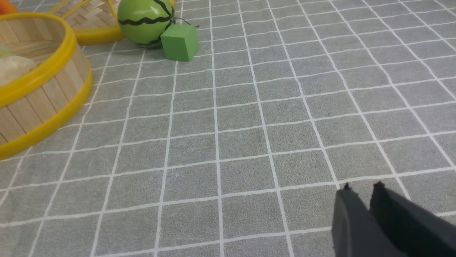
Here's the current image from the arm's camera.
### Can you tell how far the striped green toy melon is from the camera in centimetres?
41.2 cm.

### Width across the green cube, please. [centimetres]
4.9 cm.

